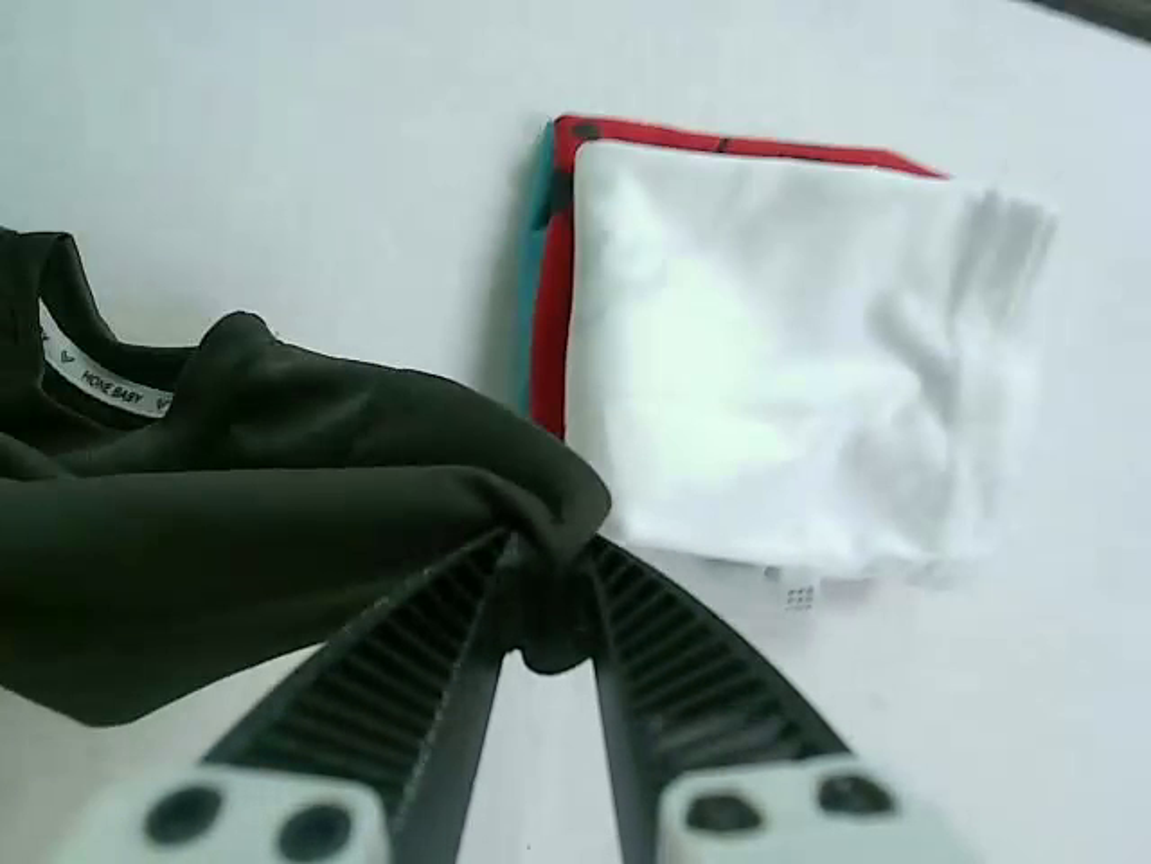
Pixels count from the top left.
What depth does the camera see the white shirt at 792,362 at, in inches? 10.1 inches.
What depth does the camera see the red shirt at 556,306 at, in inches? 10.5 inches.
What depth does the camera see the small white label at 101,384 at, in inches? 9.2 inches.
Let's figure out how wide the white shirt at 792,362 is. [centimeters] 15.2 centimeters.
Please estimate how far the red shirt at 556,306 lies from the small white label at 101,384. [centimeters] 13.6 centimeters.
